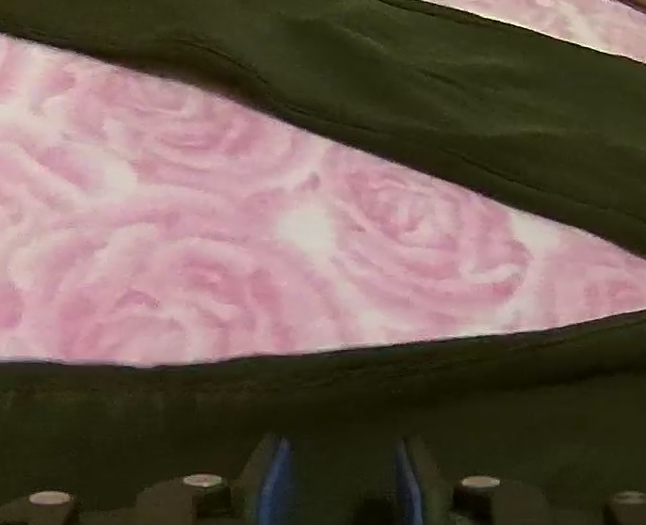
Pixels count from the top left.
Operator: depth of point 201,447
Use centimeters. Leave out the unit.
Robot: 17.3
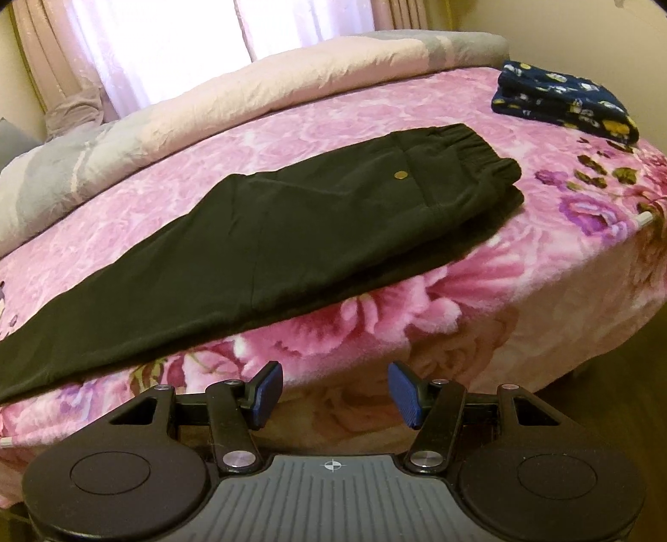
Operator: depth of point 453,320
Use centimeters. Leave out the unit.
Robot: 24.1
